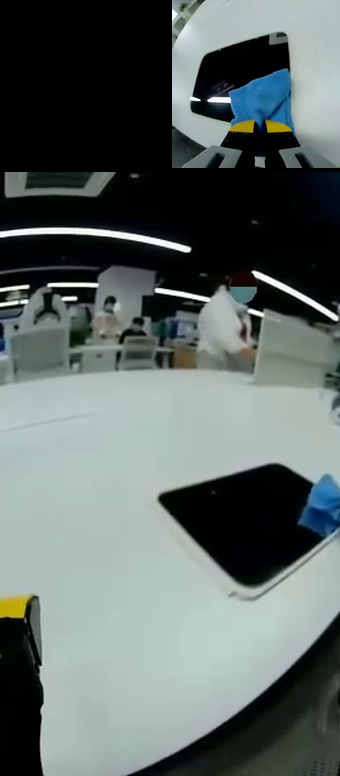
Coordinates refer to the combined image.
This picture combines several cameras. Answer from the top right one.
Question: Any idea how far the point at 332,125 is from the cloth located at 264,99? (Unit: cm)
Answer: roughly 9.3 centimeters

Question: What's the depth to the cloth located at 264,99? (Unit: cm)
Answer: roughly 11.4 centimeters

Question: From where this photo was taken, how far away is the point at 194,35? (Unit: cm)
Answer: roughly 41.9 centimeters

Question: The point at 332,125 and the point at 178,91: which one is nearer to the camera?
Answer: the point at 332,125

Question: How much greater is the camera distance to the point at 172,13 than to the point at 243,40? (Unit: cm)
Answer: roughly 273.5 centimeters

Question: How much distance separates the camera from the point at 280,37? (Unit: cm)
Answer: roughly 17.1 centimeters

